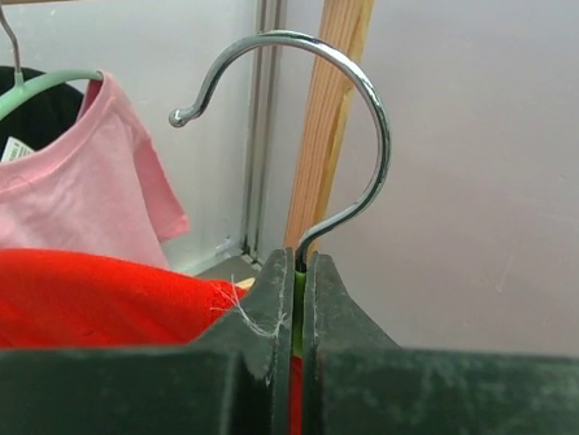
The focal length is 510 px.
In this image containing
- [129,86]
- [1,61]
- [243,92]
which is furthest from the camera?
[243,92]

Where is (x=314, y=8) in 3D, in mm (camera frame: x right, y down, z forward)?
(35, -284, 683)

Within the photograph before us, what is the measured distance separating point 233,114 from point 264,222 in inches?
9.19

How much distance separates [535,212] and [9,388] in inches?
23.51

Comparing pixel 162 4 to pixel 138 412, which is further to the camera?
pixel 162 4

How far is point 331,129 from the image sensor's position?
0.49m

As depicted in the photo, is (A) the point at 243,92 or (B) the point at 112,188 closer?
(B) the point at 112,188

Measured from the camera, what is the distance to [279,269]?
0.413 feet

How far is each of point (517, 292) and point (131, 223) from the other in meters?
0.45

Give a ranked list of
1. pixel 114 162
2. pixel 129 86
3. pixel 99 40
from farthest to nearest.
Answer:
pixel 129 86 → pixel 99 40 → pixel 114 162

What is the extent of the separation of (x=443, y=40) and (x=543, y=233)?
24.2 cm

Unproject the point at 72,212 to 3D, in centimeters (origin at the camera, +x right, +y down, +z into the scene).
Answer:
(-16.9, -0.4, 40.0)

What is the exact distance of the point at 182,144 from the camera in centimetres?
75.5

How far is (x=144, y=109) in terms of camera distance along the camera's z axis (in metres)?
0.68

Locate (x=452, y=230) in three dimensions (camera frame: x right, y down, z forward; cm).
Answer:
(20.9, 1.6, 64.7)

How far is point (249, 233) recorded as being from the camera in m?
0.96

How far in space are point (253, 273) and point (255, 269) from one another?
10 millimetres

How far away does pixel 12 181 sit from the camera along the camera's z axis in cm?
33.6

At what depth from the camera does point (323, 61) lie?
0.46 m

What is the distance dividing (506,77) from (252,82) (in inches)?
15.37

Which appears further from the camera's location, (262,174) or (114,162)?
(262,174)

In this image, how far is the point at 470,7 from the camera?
1.715 feet

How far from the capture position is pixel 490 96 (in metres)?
0.54
